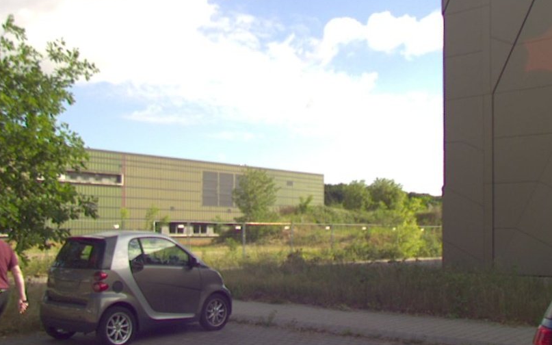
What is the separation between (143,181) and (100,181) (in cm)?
584

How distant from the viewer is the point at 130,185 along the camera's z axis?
254 ft

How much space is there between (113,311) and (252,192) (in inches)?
2371

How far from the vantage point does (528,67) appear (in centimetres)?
1855

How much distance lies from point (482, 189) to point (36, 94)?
40.0 ft

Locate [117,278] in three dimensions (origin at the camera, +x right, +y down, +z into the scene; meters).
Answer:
(-2.13, 1.40, 9.09)

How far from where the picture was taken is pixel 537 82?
60.2ft

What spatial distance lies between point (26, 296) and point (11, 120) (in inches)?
223

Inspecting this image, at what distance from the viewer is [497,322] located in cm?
1065

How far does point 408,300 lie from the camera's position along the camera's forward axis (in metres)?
12.1

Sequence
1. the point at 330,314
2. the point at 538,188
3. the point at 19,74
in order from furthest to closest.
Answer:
the point at 538,188 → the point at 19,74 → the point at 330,314

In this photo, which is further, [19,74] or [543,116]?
[543,116]

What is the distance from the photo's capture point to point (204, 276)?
402 inches

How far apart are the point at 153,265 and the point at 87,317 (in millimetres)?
1216

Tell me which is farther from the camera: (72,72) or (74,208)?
(74,208)

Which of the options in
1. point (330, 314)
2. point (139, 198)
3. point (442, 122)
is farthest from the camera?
point (139, 198)

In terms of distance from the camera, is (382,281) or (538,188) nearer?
(382,281)

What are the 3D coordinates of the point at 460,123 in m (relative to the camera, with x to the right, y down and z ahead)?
(5.22, -1.32, 19.69)

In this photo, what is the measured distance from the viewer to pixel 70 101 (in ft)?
40.5

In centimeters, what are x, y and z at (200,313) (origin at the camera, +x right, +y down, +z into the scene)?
(-113, 206, 1010)

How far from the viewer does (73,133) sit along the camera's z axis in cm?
1205

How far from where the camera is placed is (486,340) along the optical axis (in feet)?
29.6

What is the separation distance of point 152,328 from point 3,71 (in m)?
5.57
